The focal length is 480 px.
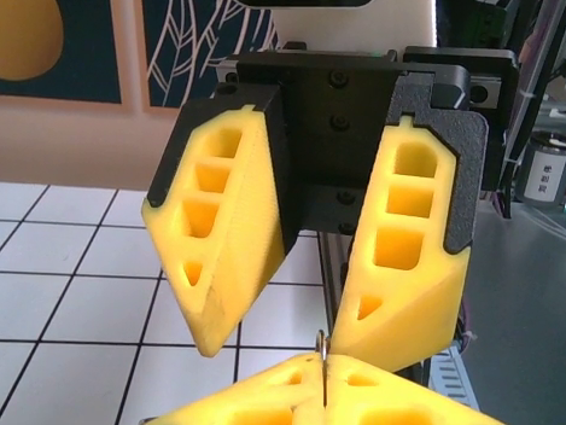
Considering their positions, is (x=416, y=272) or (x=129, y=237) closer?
(x=416, y=272)

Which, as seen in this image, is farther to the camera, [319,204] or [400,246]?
[319,204]

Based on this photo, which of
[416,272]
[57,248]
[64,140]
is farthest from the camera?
[64,140]

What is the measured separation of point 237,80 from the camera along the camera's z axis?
164mm

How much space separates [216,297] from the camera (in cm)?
11.4

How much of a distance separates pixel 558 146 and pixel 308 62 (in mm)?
733

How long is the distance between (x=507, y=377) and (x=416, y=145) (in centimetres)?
46.7

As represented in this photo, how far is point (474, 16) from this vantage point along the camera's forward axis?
228 mm

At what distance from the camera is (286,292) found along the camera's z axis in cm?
57.7

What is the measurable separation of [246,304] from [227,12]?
2.005ft

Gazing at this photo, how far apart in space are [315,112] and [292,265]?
479 millimetres

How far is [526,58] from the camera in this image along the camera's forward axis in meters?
0.643

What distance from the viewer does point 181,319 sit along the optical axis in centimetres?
53.3

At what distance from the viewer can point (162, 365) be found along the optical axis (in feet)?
1.581

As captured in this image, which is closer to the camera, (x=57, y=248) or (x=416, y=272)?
(x=416, y=272)

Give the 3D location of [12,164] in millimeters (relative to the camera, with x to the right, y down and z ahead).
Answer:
(-428, -76, 780)

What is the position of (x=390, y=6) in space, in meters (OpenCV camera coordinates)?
(0.033, -0.063, 0.142)

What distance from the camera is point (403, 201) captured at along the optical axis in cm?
11.4

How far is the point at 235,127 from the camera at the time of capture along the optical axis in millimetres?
133

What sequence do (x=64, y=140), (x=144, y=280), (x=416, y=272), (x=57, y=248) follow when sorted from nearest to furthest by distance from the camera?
(x=416, y=272)
(x=144, y=280)
(x=57, y=248)
(x=64, y=140)

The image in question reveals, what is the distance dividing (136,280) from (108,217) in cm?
14.2

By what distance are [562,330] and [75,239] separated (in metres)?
0.620

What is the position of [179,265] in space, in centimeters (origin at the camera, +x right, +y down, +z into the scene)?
(-2.4, 1.2, 11.4)
